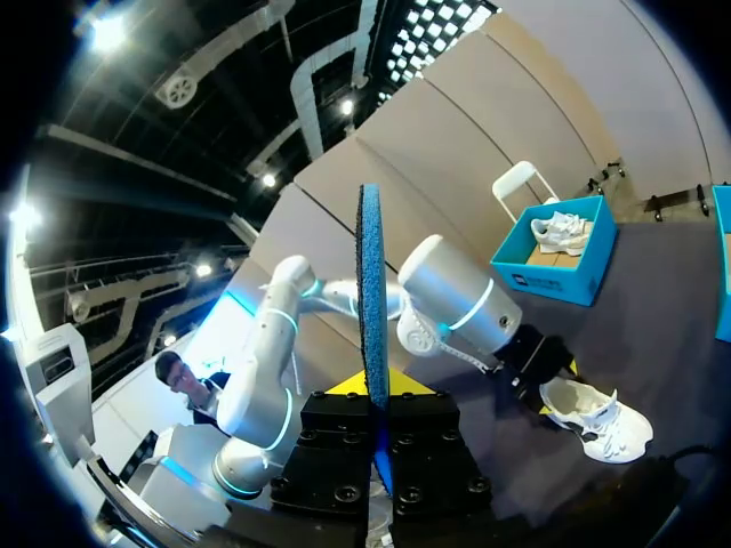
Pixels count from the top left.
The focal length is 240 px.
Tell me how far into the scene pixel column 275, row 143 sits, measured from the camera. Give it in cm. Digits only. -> 459.7
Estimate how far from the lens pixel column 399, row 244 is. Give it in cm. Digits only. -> 176.9
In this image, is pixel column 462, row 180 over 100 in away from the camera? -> no
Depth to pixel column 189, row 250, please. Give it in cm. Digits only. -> 462.6
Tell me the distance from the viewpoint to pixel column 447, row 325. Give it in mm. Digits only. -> 337
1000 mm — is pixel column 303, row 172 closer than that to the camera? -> no
